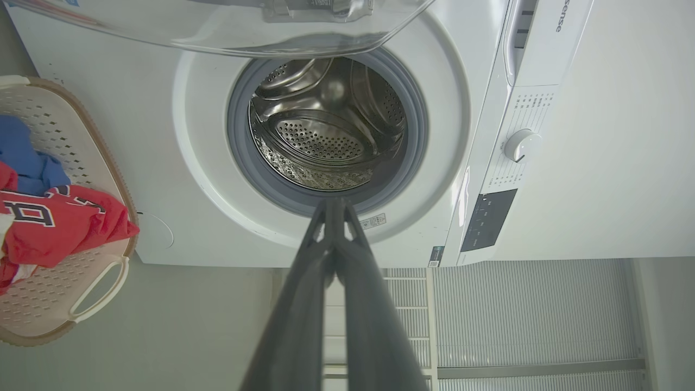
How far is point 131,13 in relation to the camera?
0.357 metres

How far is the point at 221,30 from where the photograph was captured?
38.1 centimetres

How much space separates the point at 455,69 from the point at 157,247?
0.707 meters

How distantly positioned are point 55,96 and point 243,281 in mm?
1127

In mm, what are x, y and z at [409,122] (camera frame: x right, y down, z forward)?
(108, -112, 456)

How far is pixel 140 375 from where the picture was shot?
0.653m

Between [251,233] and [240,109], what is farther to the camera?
[251,233]

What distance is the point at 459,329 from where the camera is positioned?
5.289ft

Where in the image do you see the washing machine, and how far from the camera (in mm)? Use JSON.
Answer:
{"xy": [163, 163], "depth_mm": 483}

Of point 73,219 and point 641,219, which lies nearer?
point 73,219

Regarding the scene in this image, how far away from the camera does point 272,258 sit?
60.8 centimetres

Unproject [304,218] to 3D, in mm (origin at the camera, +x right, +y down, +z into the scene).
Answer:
(-87, 63, 567)

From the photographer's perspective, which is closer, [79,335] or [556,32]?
[556,32]

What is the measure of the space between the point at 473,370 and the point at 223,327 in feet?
4.608

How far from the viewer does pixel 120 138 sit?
17.99 inches

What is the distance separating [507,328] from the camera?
150.3cm

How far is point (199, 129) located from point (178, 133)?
0.109 feet

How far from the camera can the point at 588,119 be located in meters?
0.460
